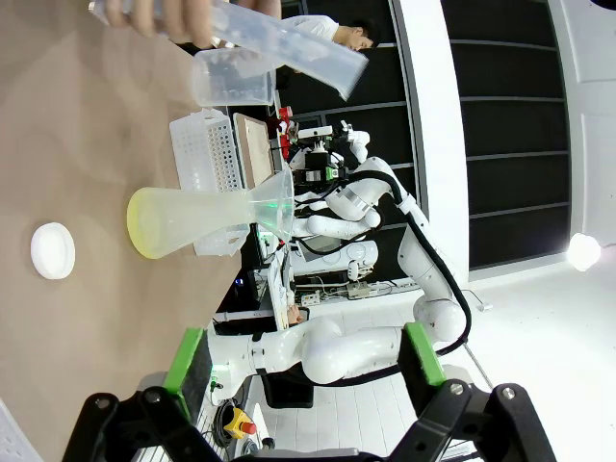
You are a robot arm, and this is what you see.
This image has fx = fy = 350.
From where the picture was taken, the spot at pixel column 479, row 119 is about 414 centimeters away.
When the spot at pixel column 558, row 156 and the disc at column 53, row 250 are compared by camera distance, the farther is the spot at pixel column 558, row 156.
